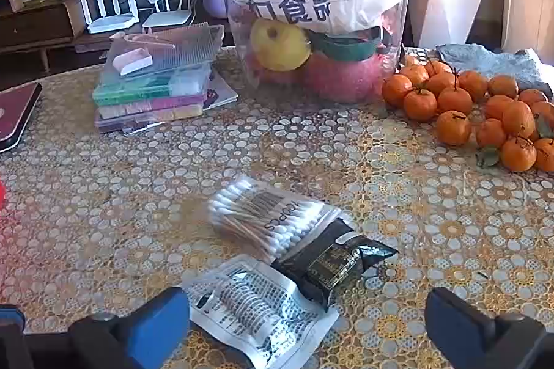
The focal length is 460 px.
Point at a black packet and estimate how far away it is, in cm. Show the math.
Location: (327, 262)
Edge pixels: (316, 235), (352, 281)
Span in pixels = √((352 − 316)² + (281 − 235)²) = 58 px
True span ≈ 4.0 cm
Depth = focal length × true span / span in pixels = 460 × 4.0 / 58 = 31.7 cm
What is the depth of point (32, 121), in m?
0.538
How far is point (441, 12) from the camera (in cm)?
149.8
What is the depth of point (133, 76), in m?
0.488
